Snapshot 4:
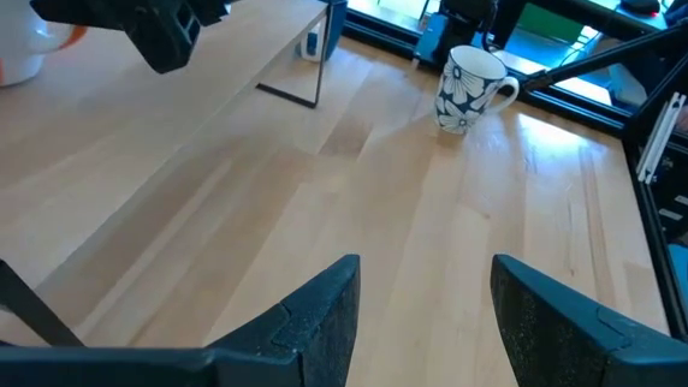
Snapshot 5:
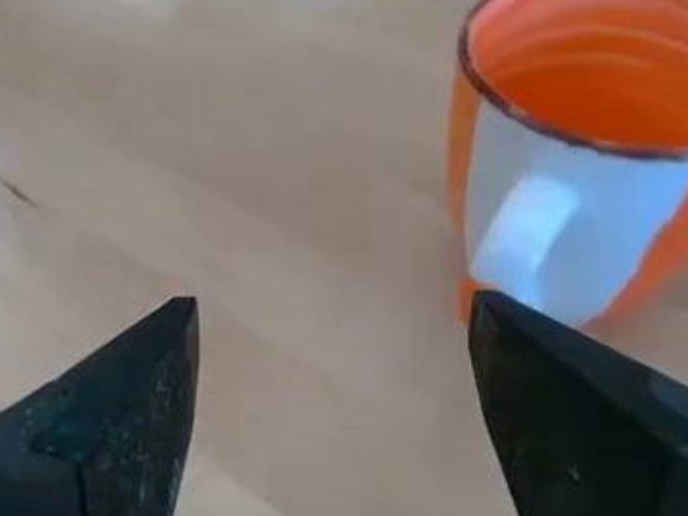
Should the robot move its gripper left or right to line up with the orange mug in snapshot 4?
left
